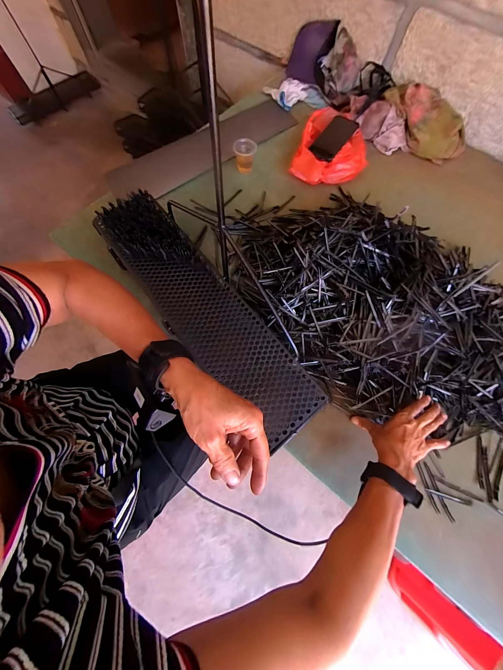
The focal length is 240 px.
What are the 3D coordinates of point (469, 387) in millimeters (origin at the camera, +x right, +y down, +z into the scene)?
(416, 100, 453)

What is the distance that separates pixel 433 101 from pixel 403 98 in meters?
0.083

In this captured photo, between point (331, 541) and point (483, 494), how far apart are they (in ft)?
1.141

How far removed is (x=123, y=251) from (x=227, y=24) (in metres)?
1.178

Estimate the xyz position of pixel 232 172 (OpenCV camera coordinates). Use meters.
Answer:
(-0.054, -0.468, 0.682)

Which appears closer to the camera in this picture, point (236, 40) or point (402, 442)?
point (402, 442)

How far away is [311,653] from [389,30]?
1.298 m

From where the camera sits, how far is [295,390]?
1.334 ft

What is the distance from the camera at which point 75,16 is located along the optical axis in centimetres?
123.5

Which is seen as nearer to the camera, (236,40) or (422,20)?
(422,20)

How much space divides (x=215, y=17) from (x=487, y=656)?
84.51 inches

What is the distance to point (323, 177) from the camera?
2.162 ft

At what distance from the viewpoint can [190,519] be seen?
2.907ft

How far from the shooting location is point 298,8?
2.465 ft

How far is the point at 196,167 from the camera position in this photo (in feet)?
2.458

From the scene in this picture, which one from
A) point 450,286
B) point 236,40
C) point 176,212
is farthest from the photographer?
point 236,40

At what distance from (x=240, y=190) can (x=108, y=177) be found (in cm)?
41.4

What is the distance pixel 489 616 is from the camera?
0.365 metres

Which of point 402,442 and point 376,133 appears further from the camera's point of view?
point 376,133

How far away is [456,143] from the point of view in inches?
26.60

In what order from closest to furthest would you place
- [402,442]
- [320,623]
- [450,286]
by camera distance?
[320,623]
[402,442]
[450,286]

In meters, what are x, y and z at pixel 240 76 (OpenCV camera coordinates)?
(-0.045, -1.083, 0.997)

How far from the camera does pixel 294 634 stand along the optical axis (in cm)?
21.6
